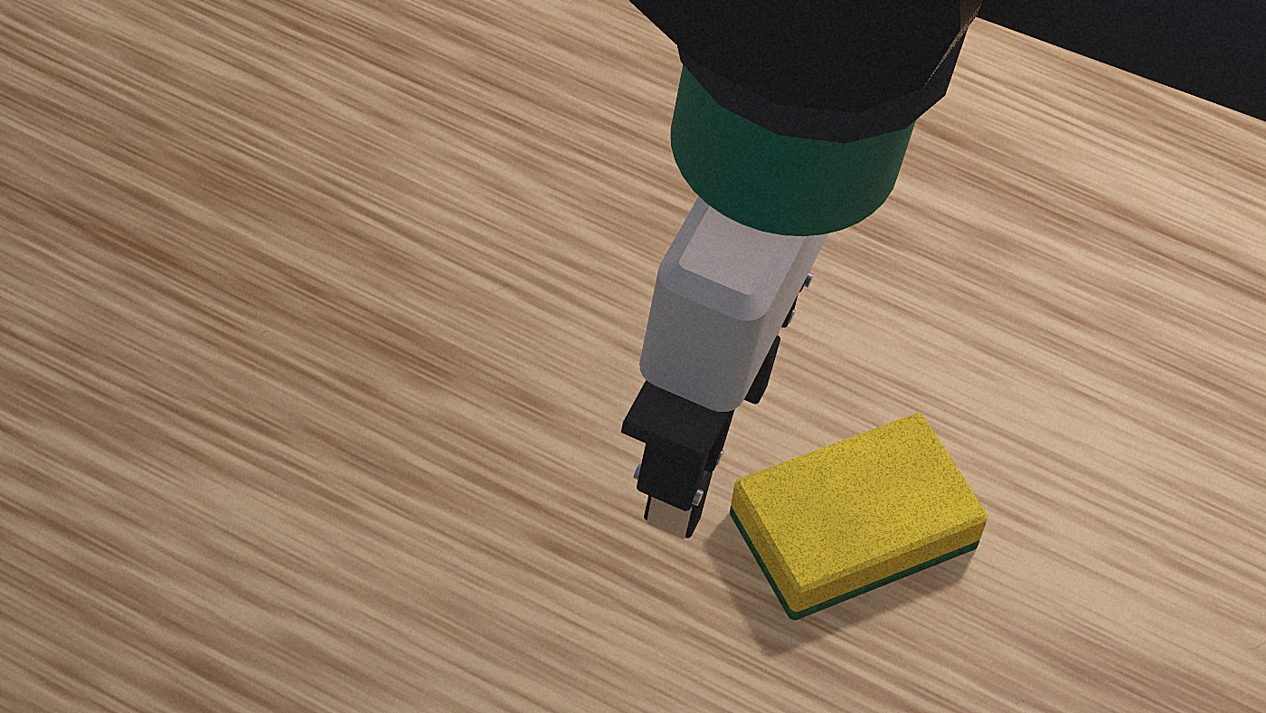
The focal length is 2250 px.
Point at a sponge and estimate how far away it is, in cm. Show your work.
Pixel: (856, 515)
Opposite edges: (753, 554), (960, 473)
Apparent size = sqrt((960 - 753)^2 + (554 - 473)^2) = 222 px
Actual size: about 9.4 cm
Depth = focal length * actual size / apparent size = 2250 * 9.4 / 222 = 95.3 cm
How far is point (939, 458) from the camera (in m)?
0.95
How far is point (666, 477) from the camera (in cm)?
61.4
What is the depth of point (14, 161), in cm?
105.2
